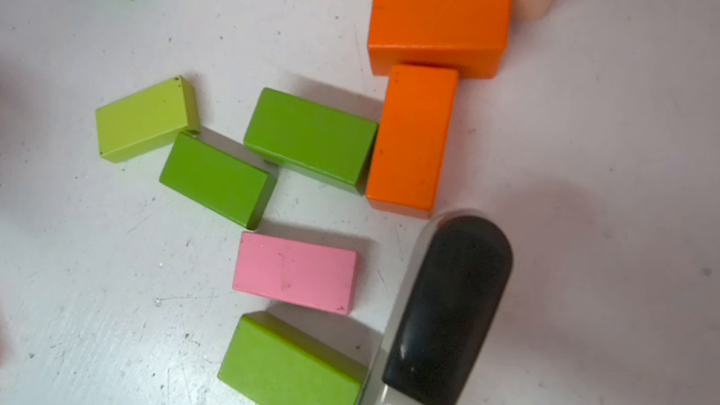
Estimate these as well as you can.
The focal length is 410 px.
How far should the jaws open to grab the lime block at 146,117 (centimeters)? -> I'd say 3.3 cm.
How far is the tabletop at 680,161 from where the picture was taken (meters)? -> It's roughly 0.176 m from the lens.
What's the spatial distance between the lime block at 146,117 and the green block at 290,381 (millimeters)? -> 157 mm
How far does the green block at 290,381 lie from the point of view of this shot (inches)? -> Its depth is about 7.1 in.
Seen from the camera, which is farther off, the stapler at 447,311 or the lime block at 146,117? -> The lime block, by depth.
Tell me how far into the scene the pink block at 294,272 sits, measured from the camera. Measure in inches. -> Maybe 7.9 in.
